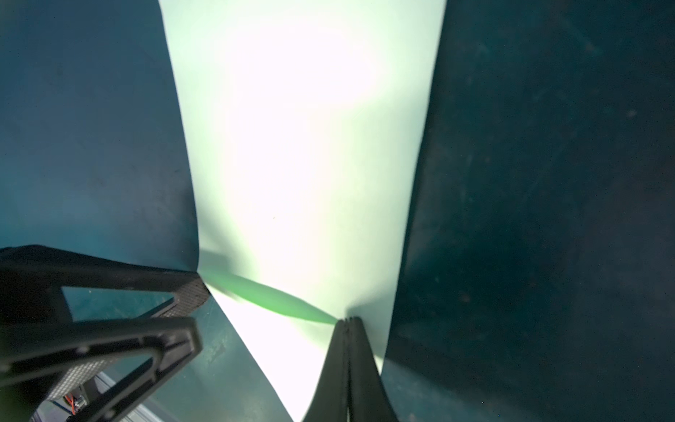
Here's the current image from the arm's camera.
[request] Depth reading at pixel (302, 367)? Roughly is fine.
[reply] 0.12 metres
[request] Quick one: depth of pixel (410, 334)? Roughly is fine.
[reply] 0.09 metres
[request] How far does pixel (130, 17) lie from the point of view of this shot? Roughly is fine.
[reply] 0.10 metres
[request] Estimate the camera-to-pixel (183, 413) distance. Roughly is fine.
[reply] 0.20 metres
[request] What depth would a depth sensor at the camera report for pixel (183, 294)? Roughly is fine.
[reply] 0.13 metres
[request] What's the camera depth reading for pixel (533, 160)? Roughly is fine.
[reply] 0.06 metres
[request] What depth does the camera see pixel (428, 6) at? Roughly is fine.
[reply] 0.06 metres
